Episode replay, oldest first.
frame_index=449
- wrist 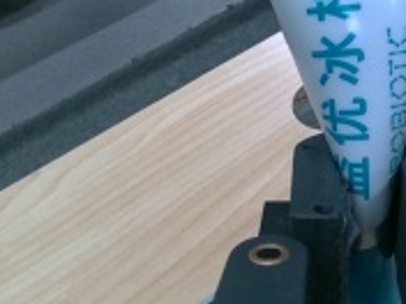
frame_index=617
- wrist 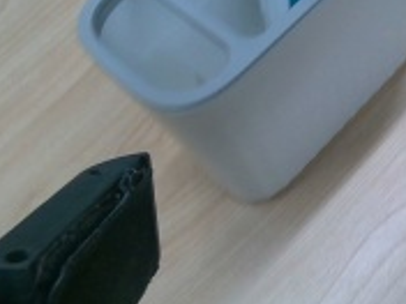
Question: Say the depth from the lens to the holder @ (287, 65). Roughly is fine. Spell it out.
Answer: nineteen centimetres

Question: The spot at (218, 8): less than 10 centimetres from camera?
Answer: no

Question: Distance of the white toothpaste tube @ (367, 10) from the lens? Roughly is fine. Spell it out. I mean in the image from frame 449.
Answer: seven centimetres

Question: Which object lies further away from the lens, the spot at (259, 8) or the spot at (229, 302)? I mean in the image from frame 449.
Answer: the spot at (259, 8)

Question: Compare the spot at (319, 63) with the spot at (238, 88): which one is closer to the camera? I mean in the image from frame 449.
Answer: the spot at (319, 63)

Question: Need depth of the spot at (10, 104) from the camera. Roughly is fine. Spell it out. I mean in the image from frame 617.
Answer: thirty-six centimetres

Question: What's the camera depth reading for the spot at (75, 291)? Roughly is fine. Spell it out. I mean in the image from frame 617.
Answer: seven centimetres

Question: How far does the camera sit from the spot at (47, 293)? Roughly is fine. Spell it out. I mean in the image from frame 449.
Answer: thirty centimetres

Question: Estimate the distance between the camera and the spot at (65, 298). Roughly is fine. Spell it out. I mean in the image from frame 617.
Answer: seven centimetres

